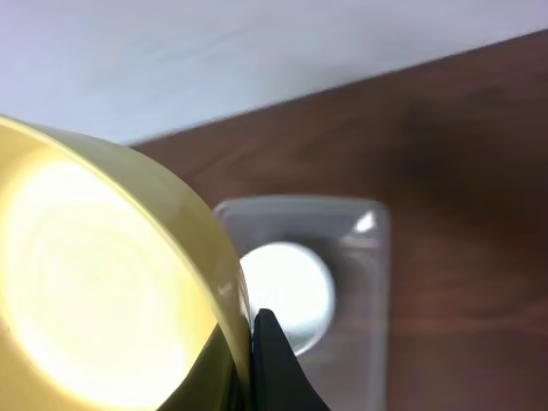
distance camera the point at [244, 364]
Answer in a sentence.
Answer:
From the viewpoint of this photo, the point at [244, 364] is 7.3 centimetres away.
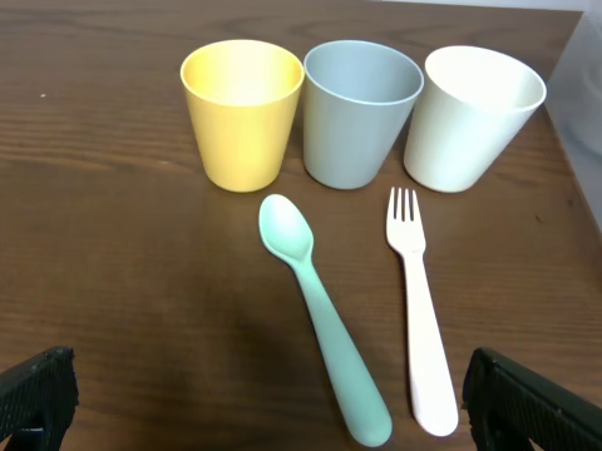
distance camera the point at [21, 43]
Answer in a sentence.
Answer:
From the viewpoint of this photo, the point at [21, 43] is 39.8 centimetres away.
